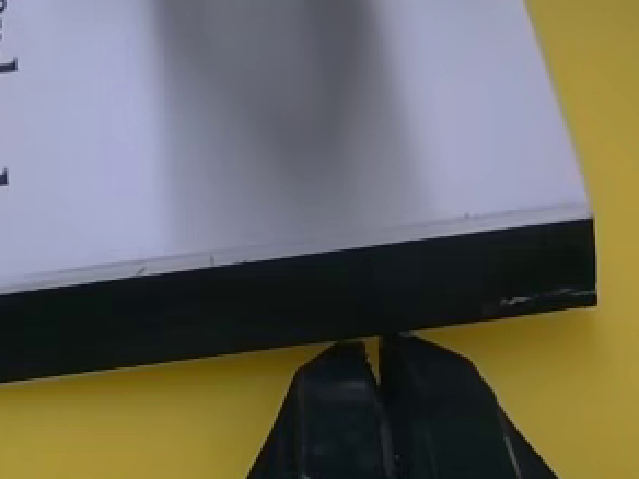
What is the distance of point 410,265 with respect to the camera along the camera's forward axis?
0.323ft

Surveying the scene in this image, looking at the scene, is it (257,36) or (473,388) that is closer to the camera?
(473,388)

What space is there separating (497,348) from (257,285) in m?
0.030

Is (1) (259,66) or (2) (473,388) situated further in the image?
(1) (259,66)

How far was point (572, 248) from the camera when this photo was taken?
9.9 cm

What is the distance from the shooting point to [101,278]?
9.7 cm

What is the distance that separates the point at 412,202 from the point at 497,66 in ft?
0.077

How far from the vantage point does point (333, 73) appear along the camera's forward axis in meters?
0.110

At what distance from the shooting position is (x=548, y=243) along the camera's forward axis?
0.323ft

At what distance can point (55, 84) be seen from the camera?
112mm

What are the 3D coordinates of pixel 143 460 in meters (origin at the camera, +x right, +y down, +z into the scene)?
(-0.020, 0.025, 0.097)

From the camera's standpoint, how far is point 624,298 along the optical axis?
10.6cm

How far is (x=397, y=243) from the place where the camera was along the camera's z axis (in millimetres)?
97

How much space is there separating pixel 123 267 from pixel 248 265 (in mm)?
14

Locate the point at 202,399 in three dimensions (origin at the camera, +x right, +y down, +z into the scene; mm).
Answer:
(-14, 19, 101)

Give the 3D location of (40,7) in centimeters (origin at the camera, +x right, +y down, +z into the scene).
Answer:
(-3.9, -3.2, 11.9)

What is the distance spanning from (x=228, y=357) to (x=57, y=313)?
21 millimetres

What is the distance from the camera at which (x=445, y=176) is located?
0.101 m
